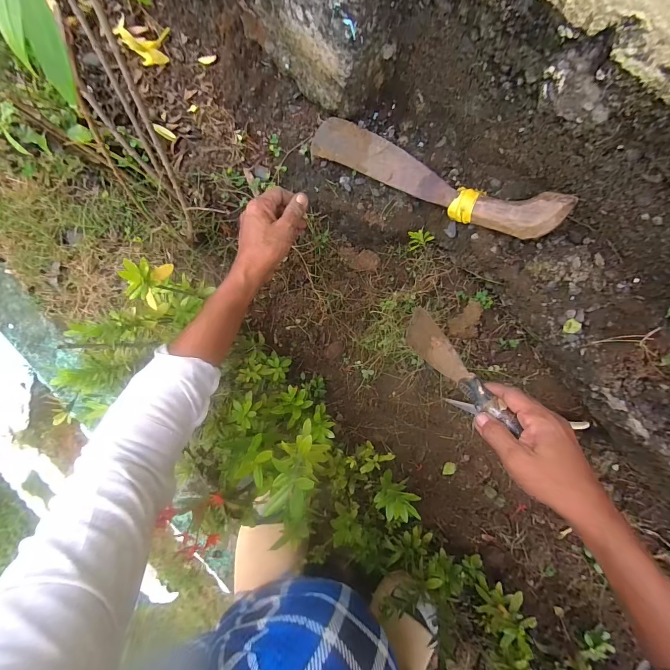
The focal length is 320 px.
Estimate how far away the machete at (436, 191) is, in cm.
39.2
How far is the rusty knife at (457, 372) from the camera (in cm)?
36.6
